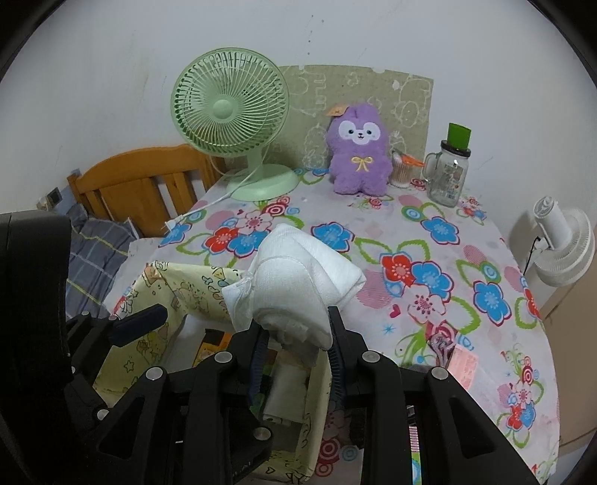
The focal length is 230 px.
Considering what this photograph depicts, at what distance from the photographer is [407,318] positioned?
257 mm

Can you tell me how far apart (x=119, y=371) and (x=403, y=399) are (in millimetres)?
233

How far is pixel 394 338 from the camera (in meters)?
0.24

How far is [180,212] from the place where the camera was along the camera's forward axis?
29.59 inches

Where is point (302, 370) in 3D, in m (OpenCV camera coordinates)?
(0.005, 0.104, 0.191)

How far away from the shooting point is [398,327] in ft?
0.82

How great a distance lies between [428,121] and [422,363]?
551 mm

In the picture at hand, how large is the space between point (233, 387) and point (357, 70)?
1.989ft

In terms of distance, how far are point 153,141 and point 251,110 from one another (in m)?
0.49

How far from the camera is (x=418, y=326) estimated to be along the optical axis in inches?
9.70

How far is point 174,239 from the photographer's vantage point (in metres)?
0.41

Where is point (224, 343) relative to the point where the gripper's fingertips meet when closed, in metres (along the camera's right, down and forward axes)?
(-0.075, 0.054, 0.088)

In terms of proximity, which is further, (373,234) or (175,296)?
(373,234)

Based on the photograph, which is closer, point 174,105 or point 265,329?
point 265,329

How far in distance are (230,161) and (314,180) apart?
273 millimetres

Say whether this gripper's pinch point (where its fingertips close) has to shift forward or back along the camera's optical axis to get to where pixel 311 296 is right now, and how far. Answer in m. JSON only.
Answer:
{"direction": "back", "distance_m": 0.025}

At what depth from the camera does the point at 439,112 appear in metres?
0.41

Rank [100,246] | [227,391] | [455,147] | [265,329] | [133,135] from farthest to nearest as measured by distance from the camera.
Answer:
[100,246] > [133,135] > [455,147] > [265,329] > [227,391]

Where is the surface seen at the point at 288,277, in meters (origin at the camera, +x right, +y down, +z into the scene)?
(-0.004, 0.010, 0.103)

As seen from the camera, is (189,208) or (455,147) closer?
(455,147)

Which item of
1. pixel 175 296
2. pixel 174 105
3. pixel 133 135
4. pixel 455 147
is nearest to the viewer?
pixel 175 296

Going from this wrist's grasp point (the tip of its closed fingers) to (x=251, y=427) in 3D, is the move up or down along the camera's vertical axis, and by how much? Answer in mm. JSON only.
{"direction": "down", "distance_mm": 34}

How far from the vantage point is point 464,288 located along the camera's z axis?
0.911 ft

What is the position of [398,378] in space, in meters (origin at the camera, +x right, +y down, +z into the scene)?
(0.034, 0.041, 0.064)

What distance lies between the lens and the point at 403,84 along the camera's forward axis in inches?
15.43

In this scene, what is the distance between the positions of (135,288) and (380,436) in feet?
0.78

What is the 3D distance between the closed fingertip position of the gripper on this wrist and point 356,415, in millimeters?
122
